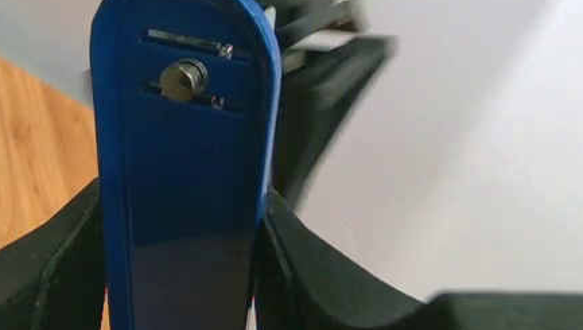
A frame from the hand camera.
> Estimate the camera's range to the spot at <147, 229>. (Unit: mm) Digits only.
122
> So how far away from us is the spot at <397, 214> in this picture, in mm? Digits only.
739
> What's the distance to the spot at <214, 313> from the camera position, in mm? Digits only.
130
> What's the depth to the spot at <475, 138>, in mm? Digits only.
733
> depth from camera for the spot at <409, 163>
(Unit: mm) Digits only.
749
